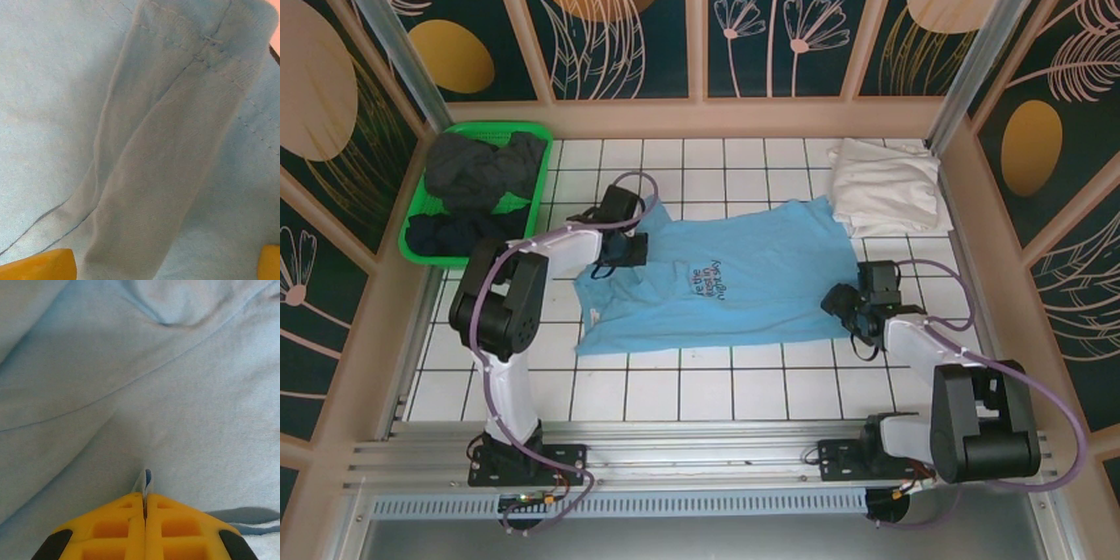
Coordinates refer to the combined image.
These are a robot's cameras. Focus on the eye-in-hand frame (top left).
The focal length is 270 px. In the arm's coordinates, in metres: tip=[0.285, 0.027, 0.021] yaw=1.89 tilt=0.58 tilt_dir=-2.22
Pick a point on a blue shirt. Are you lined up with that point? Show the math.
Blue shirt: pixel (161, 188)
Where the gripper would land: (174, 253)
Gap right in the picture ≈ -0.003 m
Gap up in the picture ≈ 0.025 m
Picture right, in the arm's axes = (cos(yaw), sin(yaw)) = (cos(1.89), sin(1.89)) = (-0.314, 0.949)
Picture up, in the arm's axes = (-sin(yaw), cos(yaw)) = (-0.949, -0.314)
Move = gap right · picture right + gap up · picture up = -0.003 · (-0.314, 0.949) + 0.025 · (-0.949, -0.314) = (-0.023, -0.011) m
Goal = tip + move = (0.285, 0.027) + (-0.023, -0.011) = (0.262, 0.016) m
Length of the move = √((-0.023)² + (-0.011)²) = 0.025 m
Lined up (within 0.02 m)? 0.025 ≥ 0.02, so no
